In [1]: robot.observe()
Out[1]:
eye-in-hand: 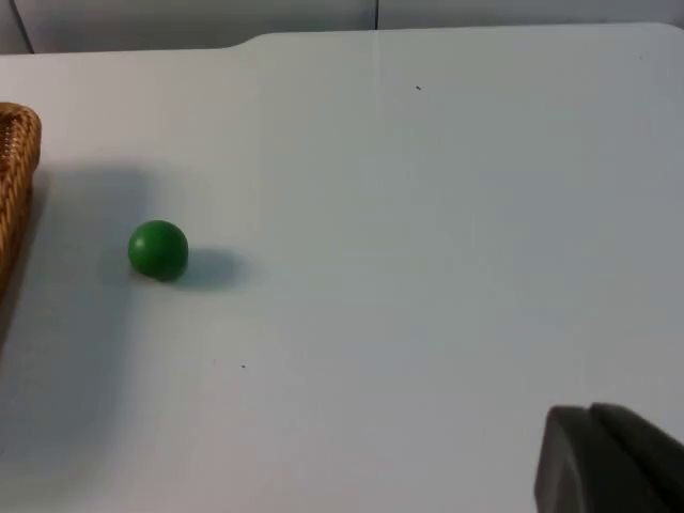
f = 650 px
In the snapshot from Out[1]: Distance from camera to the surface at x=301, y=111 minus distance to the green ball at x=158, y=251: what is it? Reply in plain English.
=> About 177 millimetres further away.
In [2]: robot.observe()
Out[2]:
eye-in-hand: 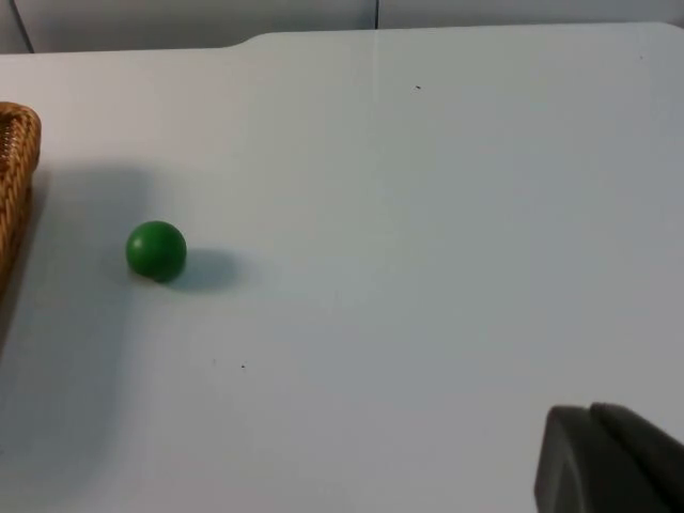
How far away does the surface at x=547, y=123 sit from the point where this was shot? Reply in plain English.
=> Around 625 millimetres.
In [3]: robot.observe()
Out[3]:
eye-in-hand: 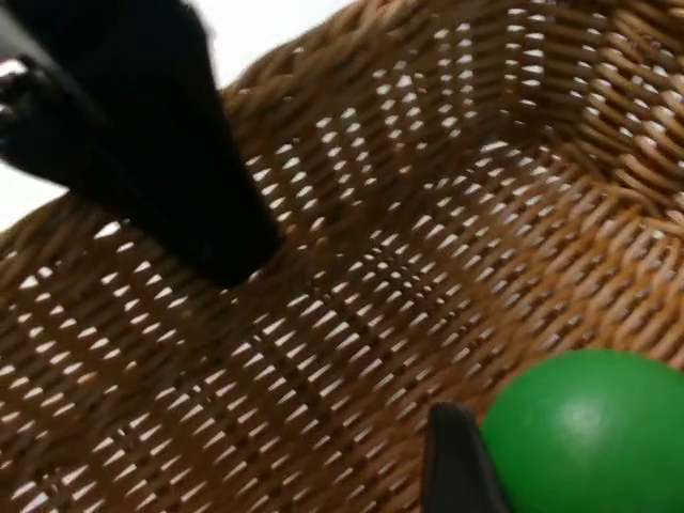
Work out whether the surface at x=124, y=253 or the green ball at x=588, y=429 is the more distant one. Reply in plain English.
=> The surface at x=124, y=253 is the farther one.
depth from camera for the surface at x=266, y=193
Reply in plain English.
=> Maybe 206 millimetres.
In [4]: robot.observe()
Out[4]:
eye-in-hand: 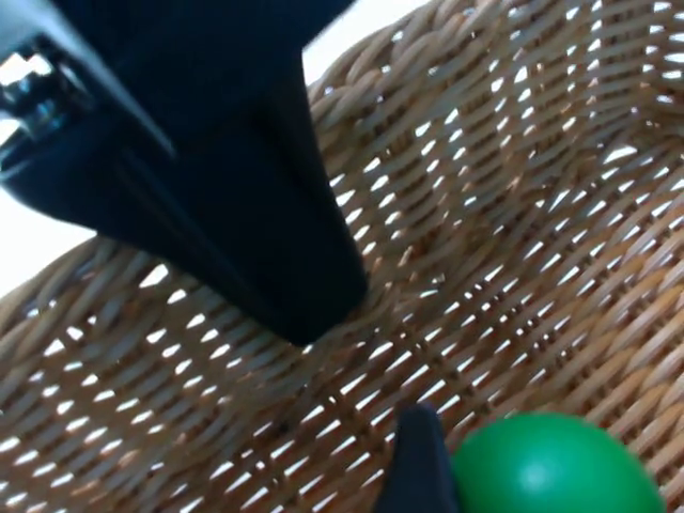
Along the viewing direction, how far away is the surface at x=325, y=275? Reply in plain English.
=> Its depth is about 143 millimetres.
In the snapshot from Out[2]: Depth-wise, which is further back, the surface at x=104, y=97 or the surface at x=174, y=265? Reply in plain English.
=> The surface at x=104, y=97 is further.
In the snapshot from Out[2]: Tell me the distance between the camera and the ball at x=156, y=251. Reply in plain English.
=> The ball at x=156, y=251 sits about 462 millimetres away.
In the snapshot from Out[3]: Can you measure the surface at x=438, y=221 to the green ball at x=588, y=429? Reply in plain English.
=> It comes to 151 millimetres.
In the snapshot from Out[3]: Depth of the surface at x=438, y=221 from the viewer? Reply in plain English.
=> That's 245 millimetres.
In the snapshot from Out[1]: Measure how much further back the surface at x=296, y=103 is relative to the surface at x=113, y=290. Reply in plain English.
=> 162 millimetres, approximately.
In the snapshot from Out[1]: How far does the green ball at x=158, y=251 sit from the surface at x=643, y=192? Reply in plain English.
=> 403 millimetres
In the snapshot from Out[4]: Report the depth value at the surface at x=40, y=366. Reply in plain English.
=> Looks like 145 millimetres.
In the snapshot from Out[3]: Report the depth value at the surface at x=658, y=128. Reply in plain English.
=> That's 222 millimetres.
